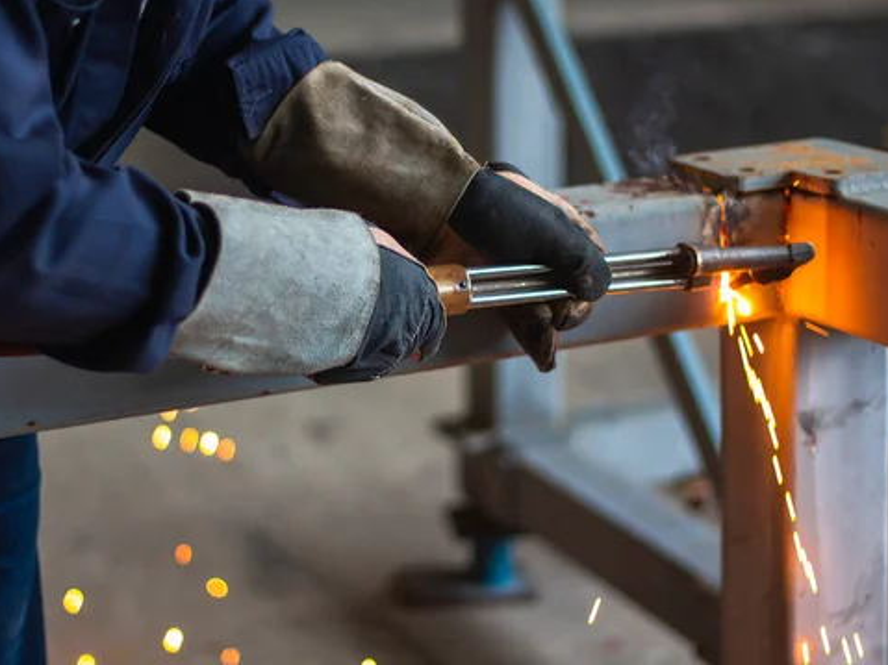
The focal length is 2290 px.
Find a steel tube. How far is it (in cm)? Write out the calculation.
Position in the image: (564, 295)
Endpoints: (469, 304), (685, 282)
Apparent size = sqrt((685 - 469)**2 + (304 - 282)**2) = 217 px
Physical size ~ 16.1 cm
Distance = focal length * physical size / apparent size = 2290 * 16.1 / 217 = 169.9 cm
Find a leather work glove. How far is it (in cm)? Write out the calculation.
Position in the image: (427, 191)
Endpoints: (279, 106), (601, 295)
Apparent size = sqrt((601 - 279)**2 + (295 - 106)**2) = 373 px
Physical size ~ 29.7 cm
Distance = focal length * physical size / apparent size = 2290 * 29.7 / 373 = 182.3 cm
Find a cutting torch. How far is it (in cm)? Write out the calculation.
Position in the image: (623, 273)
Endpoints: (438, 288), (812, 258)
Apparent size = sqrt((812 - 438)**2 + (288 - 258)**2) = 375 px
Physical size ~ 29.1 cm
Distance = focal length * physical size / apparent size = 2290 * 29.1 / 375 = 177.7 cm
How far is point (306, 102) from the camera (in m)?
1.83
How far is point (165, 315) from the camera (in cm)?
149.9
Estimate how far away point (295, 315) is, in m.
1.56
